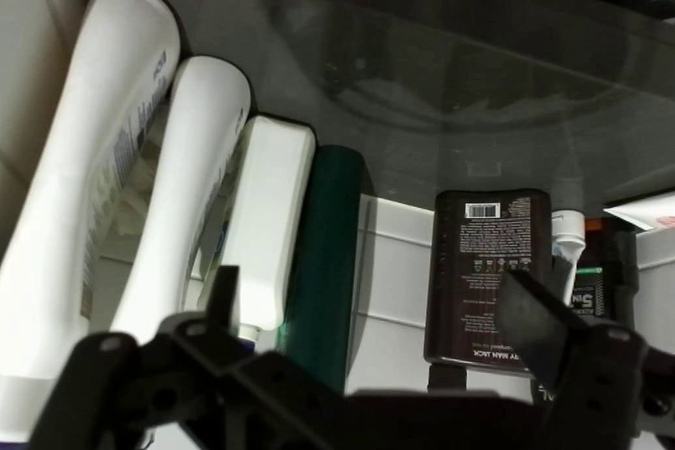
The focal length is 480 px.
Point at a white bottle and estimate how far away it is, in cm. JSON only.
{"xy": [269, 209], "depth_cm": 31.0}
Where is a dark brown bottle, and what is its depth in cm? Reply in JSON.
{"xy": [478, 275], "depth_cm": 35.5}
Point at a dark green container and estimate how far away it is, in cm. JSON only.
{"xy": [328, 261], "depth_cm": 32.3}
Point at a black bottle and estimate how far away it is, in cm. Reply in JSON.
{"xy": [589, 288], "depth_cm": 37.3}
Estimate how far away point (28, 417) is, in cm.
19.4
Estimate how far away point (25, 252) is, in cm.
18.9
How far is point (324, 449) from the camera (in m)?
0.073
